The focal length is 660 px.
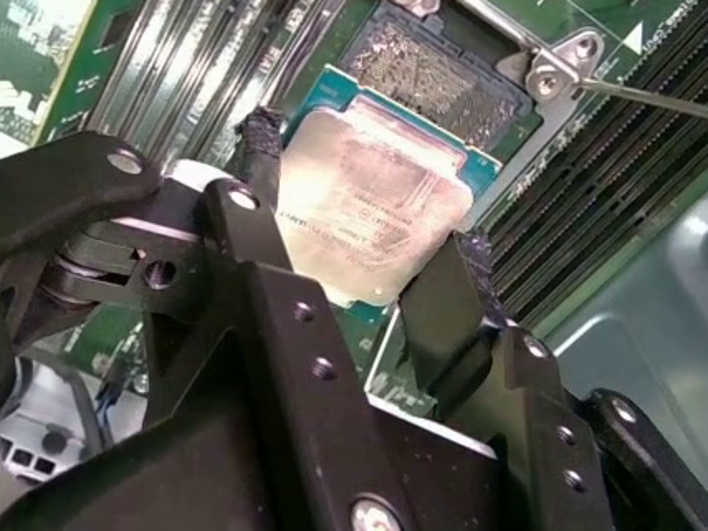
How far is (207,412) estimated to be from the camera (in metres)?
0.073

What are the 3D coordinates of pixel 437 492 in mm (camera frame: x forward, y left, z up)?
(83, -10, -28)

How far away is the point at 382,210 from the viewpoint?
14.4 centimetres

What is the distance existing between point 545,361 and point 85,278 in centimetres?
8.2

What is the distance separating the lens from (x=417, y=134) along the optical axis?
0.140 meters

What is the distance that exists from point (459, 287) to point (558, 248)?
8.4cm

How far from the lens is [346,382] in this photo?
7.9 cm

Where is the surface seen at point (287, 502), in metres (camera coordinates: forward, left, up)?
(0.065, 0.007, -0.023)

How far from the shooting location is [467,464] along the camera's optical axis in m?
0.091

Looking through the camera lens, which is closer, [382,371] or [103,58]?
[103,58]

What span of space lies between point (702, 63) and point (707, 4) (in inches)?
0.59

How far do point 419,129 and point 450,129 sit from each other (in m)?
0.050

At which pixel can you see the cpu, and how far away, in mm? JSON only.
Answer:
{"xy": [381, 186], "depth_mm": 141}

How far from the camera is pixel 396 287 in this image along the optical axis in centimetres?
15.8

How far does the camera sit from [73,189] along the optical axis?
89 mm

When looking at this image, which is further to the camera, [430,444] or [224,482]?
[430,444]

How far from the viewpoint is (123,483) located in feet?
0.195
